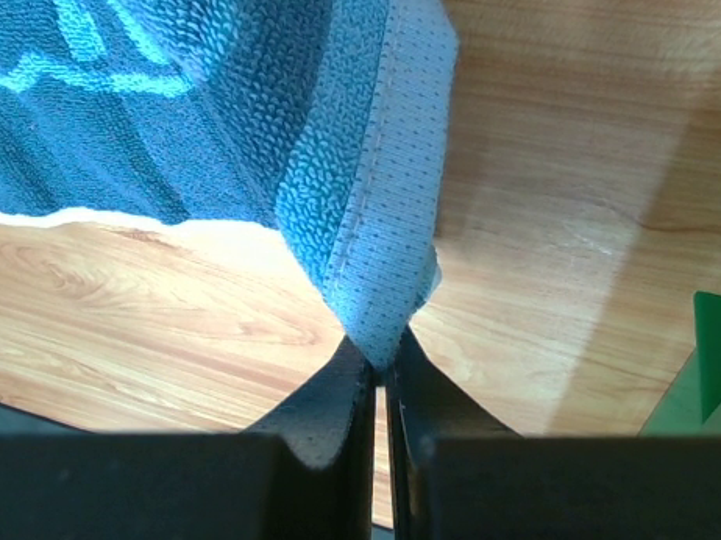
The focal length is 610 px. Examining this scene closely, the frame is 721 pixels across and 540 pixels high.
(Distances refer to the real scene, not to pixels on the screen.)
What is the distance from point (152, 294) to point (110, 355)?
7.4 centimetres

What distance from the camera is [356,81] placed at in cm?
10.3

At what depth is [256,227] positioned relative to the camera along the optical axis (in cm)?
19.0

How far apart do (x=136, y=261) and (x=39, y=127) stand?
0.064 metres

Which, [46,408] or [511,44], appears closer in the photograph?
[511,44]

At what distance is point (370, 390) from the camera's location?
3.76 inches

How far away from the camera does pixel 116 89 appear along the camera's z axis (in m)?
0.157

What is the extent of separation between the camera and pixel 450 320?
0.634 ft

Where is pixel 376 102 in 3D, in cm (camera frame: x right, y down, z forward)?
(0.3, -2.9, 10.4)

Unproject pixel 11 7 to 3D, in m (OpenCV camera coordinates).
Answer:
(-0.086, -0.065, 0.148)

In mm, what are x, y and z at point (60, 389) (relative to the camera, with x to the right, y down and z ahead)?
(-171, 68, 352)

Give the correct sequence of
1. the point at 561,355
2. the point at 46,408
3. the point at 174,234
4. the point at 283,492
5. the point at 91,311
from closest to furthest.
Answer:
the point at 283,492 < the point at 561,355 < the point at 174,234 < the point at 91,311 < the point at 46,408

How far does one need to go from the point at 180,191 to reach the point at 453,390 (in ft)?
0.388

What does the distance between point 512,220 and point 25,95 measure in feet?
0.457

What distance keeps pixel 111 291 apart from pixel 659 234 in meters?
0.205

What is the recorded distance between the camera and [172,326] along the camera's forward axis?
256 millimetres

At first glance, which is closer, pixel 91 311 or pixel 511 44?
pixel 511 44

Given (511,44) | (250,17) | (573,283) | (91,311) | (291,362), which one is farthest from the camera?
(91,311)

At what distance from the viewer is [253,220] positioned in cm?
18.7

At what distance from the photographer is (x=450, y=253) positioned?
0.172 m

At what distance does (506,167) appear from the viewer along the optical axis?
0.144m

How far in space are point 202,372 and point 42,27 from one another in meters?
0.166
